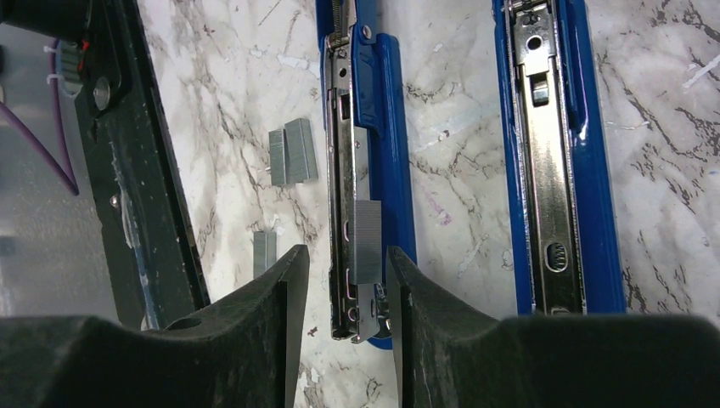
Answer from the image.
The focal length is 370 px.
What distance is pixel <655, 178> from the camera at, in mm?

It's roughly 126 millimeters from the lens.

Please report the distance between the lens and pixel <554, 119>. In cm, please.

I'd say 11.9 centimeters.

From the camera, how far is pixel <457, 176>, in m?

Roughly 0.165 meters.

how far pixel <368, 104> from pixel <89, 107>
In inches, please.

~13.4 inches

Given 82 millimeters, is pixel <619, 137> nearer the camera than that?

No

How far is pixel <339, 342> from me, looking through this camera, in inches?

Looks like 8.1 inches.

